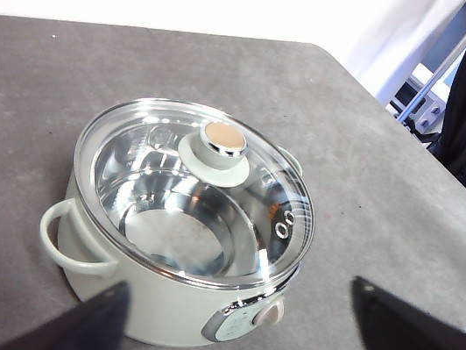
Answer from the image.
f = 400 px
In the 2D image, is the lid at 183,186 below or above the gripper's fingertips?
Above.
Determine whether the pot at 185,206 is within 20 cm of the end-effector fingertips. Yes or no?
No.
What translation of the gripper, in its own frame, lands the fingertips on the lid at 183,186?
Left: 7.1 cm, down: 7.0 cm, forward: 35.2 cm.
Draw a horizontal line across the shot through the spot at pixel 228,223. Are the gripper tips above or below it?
Below.
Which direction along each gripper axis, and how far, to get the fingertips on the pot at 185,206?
Left: 7.1 cm, down: 9.9 cm, forward: 35.8 cm.
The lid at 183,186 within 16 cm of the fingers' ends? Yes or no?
No.
